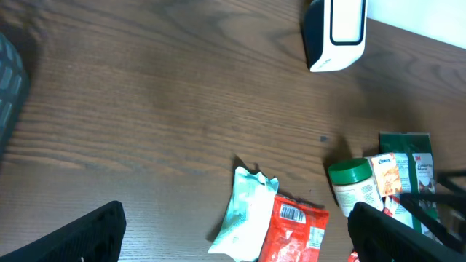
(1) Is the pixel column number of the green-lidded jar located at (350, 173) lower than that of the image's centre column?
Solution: no
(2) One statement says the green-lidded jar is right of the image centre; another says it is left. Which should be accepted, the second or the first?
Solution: the first
